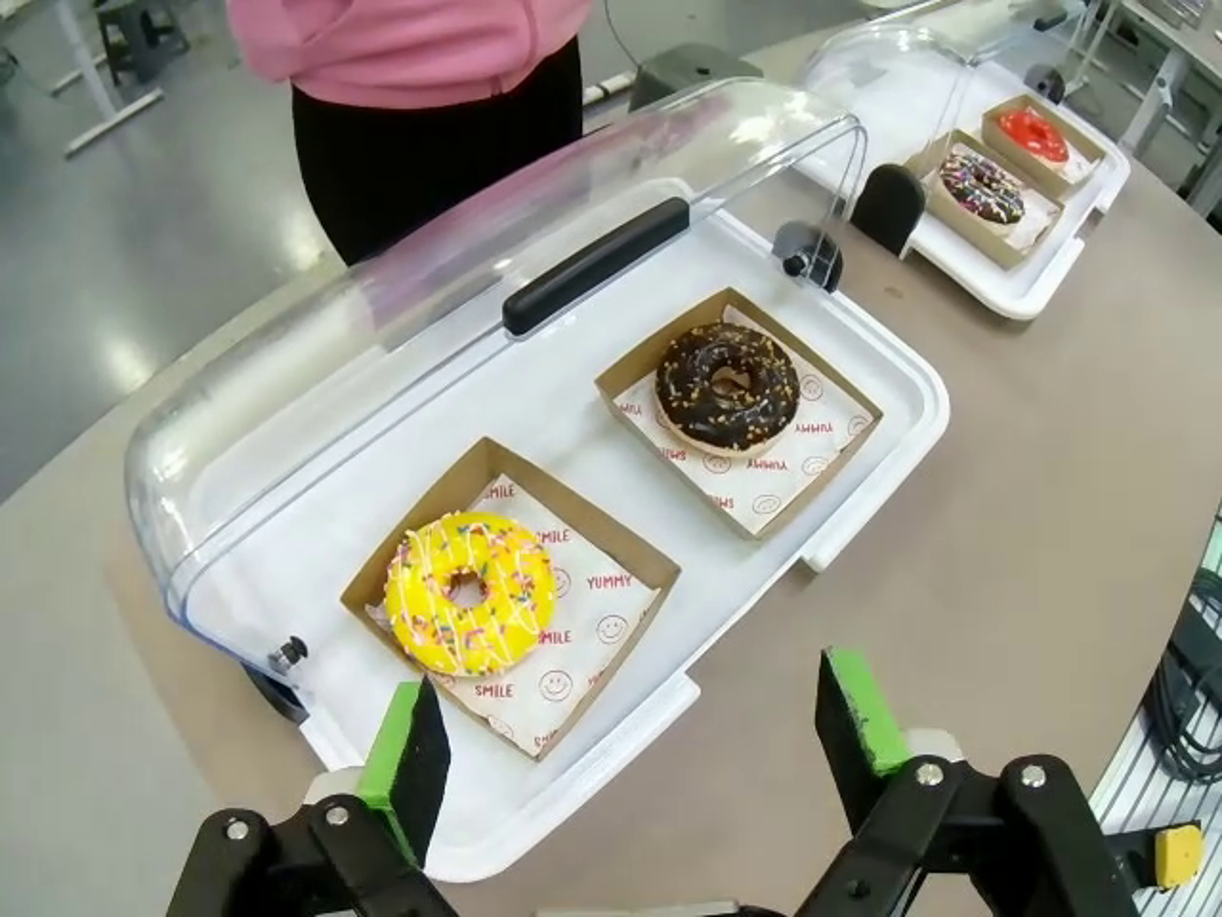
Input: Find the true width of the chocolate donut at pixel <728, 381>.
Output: 9.1 cm
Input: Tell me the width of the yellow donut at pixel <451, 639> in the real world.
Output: 9.0 cm
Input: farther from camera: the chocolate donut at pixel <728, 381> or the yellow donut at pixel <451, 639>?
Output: the chocolate donut
